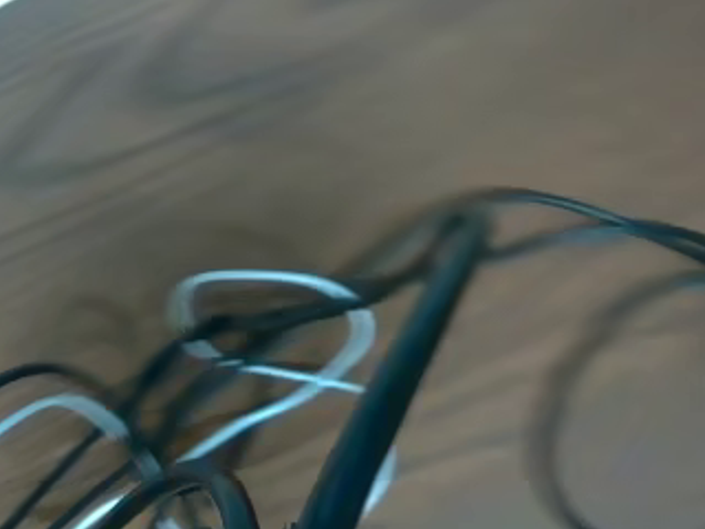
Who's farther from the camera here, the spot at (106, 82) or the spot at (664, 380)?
The spot at (106, 82)
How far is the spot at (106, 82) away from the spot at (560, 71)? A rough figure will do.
23 centimeters
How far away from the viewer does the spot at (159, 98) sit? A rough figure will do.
37 centimeters
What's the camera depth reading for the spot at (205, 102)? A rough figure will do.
37 centimeters
